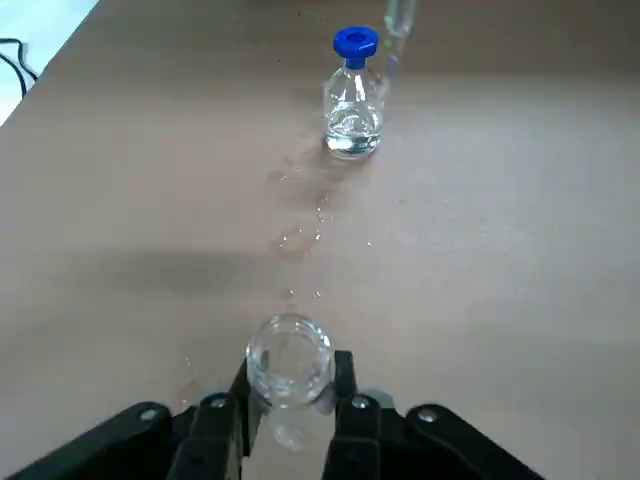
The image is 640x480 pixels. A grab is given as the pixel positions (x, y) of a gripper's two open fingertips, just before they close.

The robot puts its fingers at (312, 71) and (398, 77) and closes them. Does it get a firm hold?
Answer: Yes

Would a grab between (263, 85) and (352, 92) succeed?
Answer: No

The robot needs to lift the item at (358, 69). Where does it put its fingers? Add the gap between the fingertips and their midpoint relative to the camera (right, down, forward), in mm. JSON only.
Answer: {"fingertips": [[322, 74], [388, 74]], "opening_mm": 58, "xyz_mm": [29, -148, 334]}

